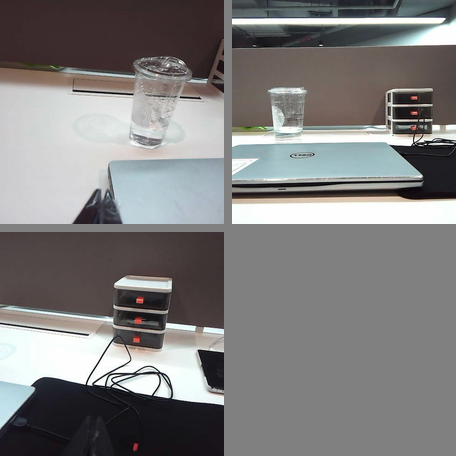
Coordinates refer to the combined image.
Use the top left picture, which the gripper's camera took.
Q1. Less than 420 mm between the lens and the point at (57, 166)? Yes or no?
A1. Yes

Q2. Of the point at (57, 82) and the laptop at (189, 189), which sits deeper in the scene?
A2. The point at (57, 82) is more distant.

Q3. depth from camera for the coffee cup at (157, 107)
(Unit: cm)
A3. Approximately 33.5 cm.

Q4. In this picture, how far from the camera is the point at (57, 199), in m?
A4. The camera is 0.274 m from the point at (57, 199).

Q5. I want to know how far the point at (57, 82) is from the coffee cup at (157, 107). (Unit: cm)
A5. It comes to 34.7 cm.

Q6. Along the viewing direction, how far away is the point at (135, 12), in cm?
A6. Approximately 59.4 cm.

